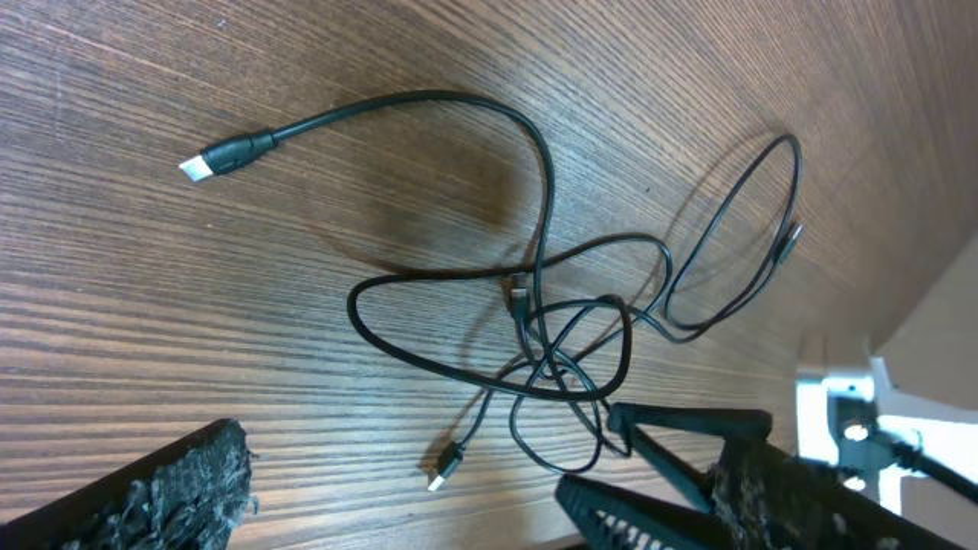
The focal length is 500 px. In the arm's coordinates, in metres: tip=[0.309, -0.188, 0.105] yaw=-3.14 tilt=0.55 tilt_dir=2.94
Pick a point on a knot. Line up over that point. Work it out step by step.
Knot: pixel (566, 344)
Where the gripper would land: (320, 216)
Offset right in the picture ≈ 0.131 m
Offset up in the picture ≈ -0.117 m
Picture right, in the arm's axes = (cos(yaw), sin(yaw)) = (cos(-3.14), sin(-3.14)) = (-1.000, -0.002)
Picture up, in the arm's axes = (-sin(yaw), cos(yaw)) = (0.002, -1.000)
Move = offset right * picture right + offset up * picture up = 0.131 * (-1.000, -0.002) + (-0.117) * (0.002, -1.000) = (-0.131, 0.117) m
Goal = tip + move = (0.309, -0.188) + (-0.131, 0.117) = (0.178, -0.071) m
Distance to move = sqrt((-0.131)^2 + 0.117^2) = 0.176 m
Lined up to begin with (within 0.02 m)? 0.176 >= 0.02, so no
